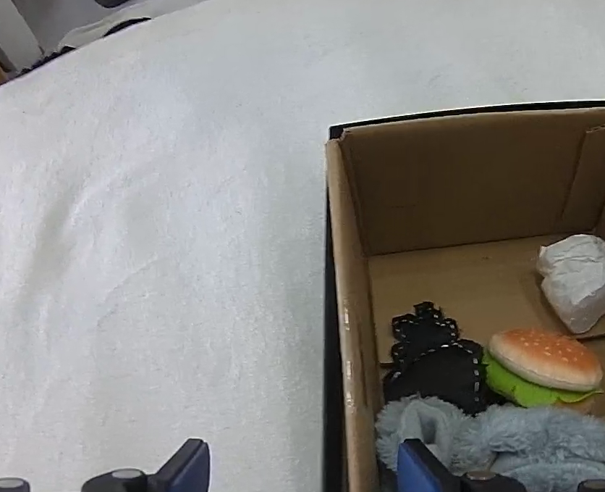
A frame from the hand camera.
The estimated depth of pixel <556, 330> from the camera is 9.9 in.
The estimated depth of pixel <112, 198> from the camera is 16.4 in.
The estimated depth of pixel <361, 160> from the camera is 9.7 in.
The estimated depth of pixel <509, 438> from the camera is 6.1 in.
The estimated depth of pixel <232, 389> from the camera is 11.4 in.
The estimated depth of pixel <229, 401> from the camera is 11.3 in.
